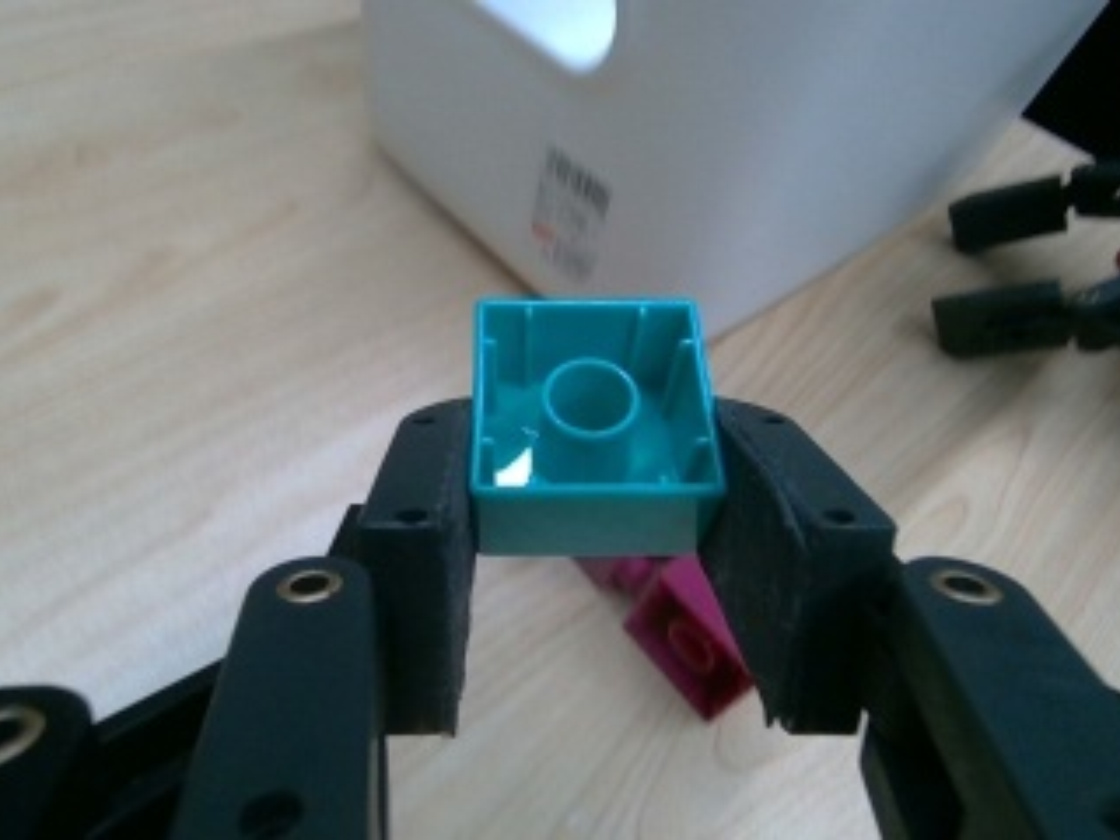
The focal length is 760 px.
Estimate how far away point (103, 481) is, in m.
0.195
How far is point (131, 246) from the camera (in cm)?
24.6
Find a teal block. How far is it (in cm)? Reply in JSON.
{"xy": [593, 463], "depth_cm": 10.6}
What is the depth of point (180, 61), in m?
0.314
